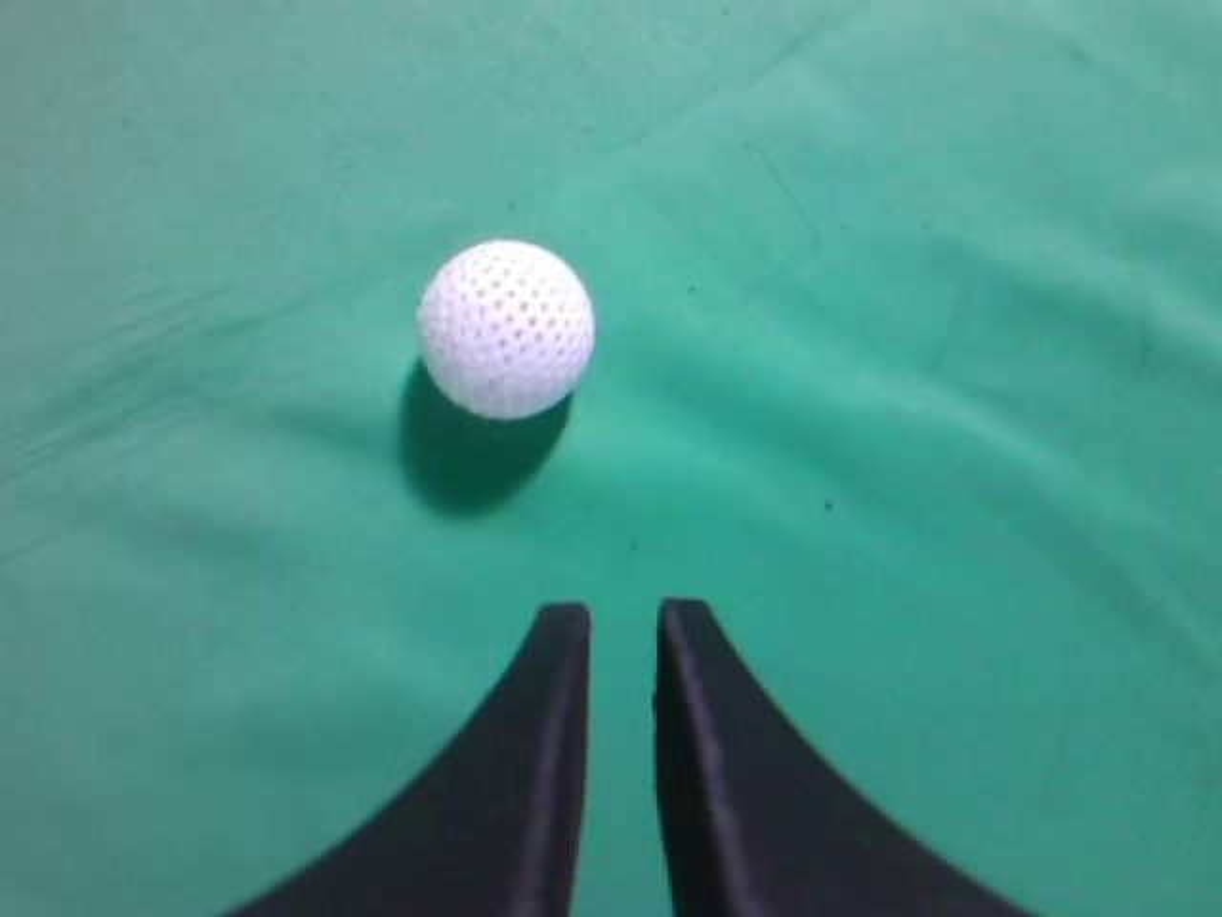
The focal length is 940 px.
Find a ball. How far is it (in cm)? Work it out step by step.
Location: (505, 329)
Edge pixels: (466, 249), (546, 408)
Span in pixels = sqrt((546 - 466)**2 + (408 - 249)**2) = 178 px
True span ~ 3.9 cm
Distance = focal length * true span / span in pixels = 940 * 3.9 / 178 = 20.6 cm
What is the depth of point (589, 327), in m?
0.211
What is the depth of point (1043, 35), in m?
0.240
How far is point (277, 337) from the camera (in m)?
0.236
